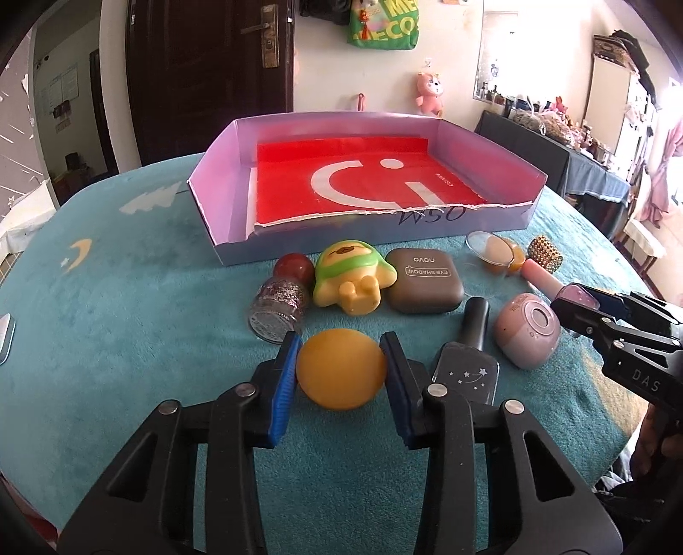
Q1. How far does the orange round puff at pixel <340, 367> sit from the teal bench cover at pixel <128, 325>? Answer in a sentence.
A1. A string stretched from the teal bench cover at pixel <128, 325> to the orange round puff at pixel <340, 367> would measure 14.5 cm.

Q2. Determine whether the black polish bottle at pixel <470, 359> is positioned at a distance of less than 6.5 cm from the camera. True or false?
A2. false

Q3. Check the photo: how much farther is the point at <166, 123> than the orange round puff at pixel <340, 367>? Answer in a sentence.
A3. The distance from the camera to the point at <166, 123> minus the distance to the orange round puff at pixel <340, 367> comes out to 72.1 cm.

Q4. How far off is the point at <430, 358> from whoever took this picture? Answer in a sentence.
A4. The point at <430, 358> has a depth from the camera of 13.1 cm.

Q5. Estimate the distance from the camera to the eye shadow case at pixel <423, 282>. Answer in a sentence.
A5. Seen from the camera, the eye shadow case at pixel <423, 282> lies at a depth of 14.9 cm.

Q6. Estimate depth: the glitter jar at pixel <280, 305>. Answer in a sentence.
A6. The scene depth at the glitter jar at pixel <280, 305> is 12.3 cm.

